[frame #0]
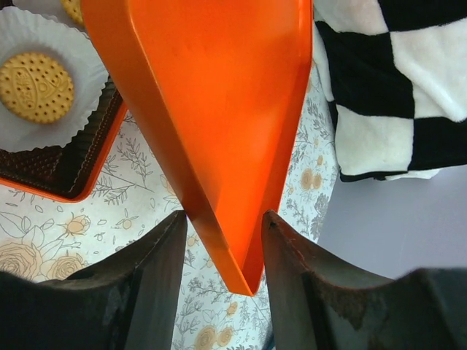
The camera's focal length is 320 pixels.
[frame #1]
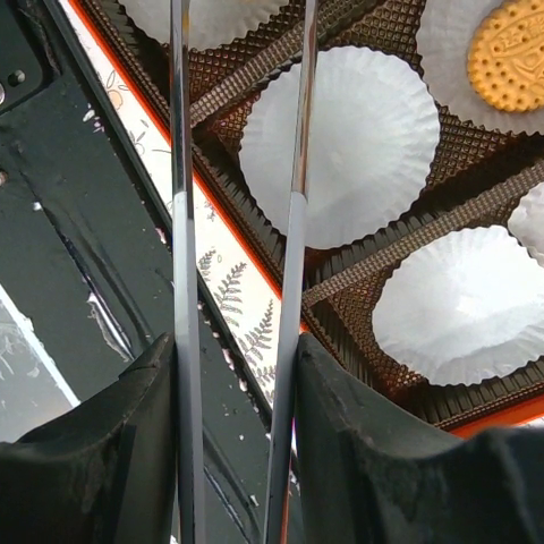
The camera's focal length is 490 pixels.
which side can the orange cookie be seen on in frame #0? left
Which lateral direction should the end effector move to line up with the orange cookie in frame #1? right
